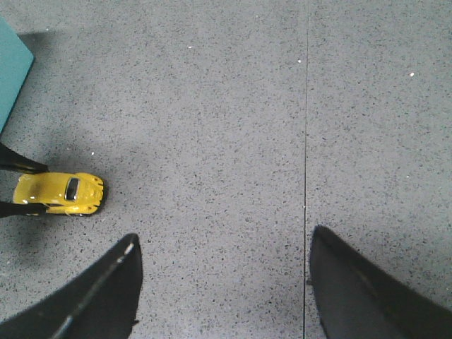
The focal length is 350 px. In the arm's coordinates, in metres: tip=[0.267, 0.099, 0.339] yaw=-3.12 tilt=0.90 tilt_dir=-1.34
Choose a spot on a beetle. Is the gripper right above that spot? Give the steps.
Beetle: at (61, 192)
Spot straight below the gripper: (301, 319)
Error right in the image ≈ -0.227 m
Error up in the image ≈ 0.126 m
Image right, in the arm's axes = (cos(yaw), sin(yaw)) = (cos(-3.12), sin(-3.12)) = (-1.000, -0.022)
Image up, in the arm's axes = (-sin(yaw), cos(yaw)) = (0.022, -1.000)
Move = error right × image right + error up × image up = -0.227 × (-1.000, -0.022) + 0.126 × (0.022, -1.000) = (0.230, -0.121) m
Goal = tip + move = (0.267, 0.099) + (0.230, -0.121) = (0.497, -0.022) m
Distance to move = √(0.230² + (-0.121)²) = 0.260 m
Lined up (within 0.02 m)? 0.260 ≥ 0.02, so no
